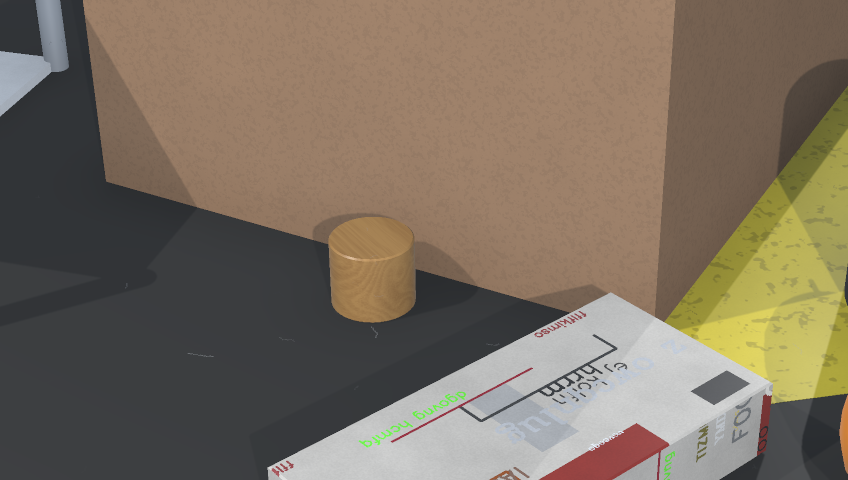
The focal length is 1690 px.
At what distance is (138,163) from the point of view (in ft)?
2.766

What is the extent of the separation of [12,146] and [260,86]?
0.610 ft

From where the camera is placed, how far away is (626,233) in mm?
715

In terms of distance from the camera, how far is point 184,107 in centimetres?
80.9

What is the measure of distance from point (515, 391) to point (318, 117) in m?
0.190

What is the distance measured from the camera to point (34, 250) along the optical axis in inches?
31.65

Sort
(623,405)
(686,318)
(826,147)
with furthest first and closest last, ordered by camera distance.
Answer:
(826,147)
(686,318)
(623,405)

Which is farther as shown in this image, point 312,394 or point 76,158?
point 76,158

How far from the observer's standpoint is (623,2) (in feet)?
2.181

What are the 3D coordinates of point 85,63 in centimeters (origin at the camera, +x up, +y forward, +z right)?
(10.3, 98.5, -19.8)

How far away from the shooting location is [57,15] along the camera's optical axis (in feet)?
3.149

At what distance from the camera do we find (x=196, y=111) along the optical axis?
31.76 inches

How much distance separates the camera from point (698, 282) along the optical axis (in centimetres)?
77.0

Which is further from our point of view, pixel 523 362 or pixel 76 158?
pixel 76 158

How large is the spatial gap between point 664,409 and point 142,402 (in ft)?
0.711

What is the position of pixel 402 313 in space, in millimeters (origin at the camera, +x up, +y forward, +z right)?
(-33, 749, -10)

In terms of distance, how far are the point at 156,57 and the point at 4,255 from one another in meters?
0.118
